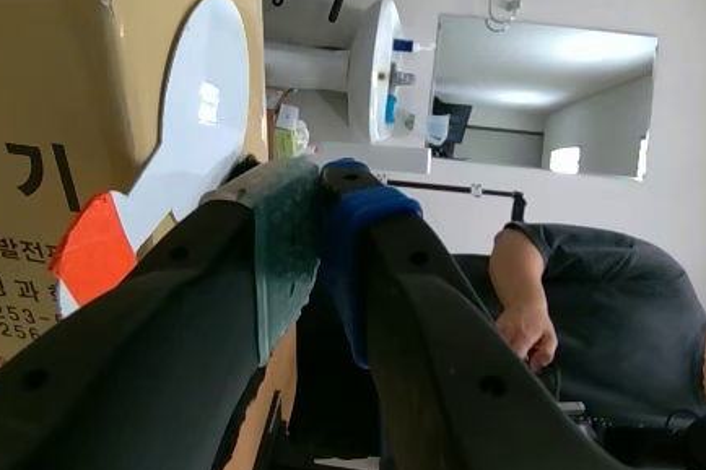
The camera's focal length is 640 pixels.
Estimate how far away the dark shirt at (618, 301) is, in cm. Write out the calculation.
Physical size ≈ 33.8 cm
Opposite edges: (598, 229), (654, 424)
Apparent size = √((654 - 598)² + (424 - 229)²) = 203 px
Depth = focal length × physical size / apparent size = 640 × 33.8 / 203 = 106.6 cm
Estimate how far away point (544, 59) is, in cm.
267.6
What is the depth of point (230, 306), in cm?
8.5
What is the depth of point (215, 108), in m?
0.19
